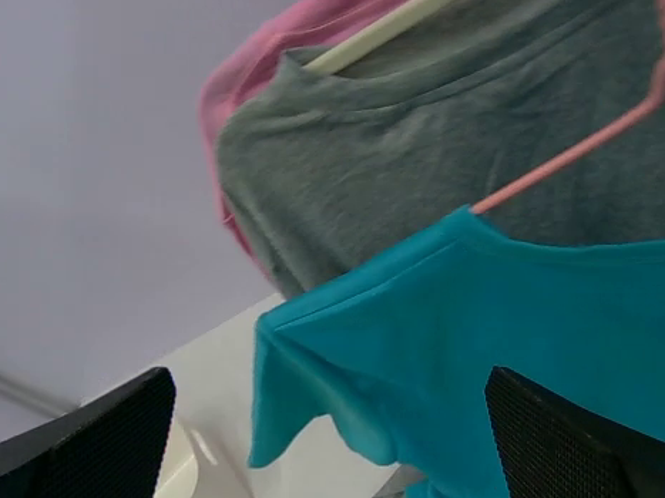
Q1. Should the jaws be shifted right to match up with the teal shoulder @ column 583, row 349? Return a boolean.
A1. True

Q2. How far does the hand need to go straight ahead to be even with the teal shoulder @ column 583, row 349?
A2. Roughly 0.084 metres.

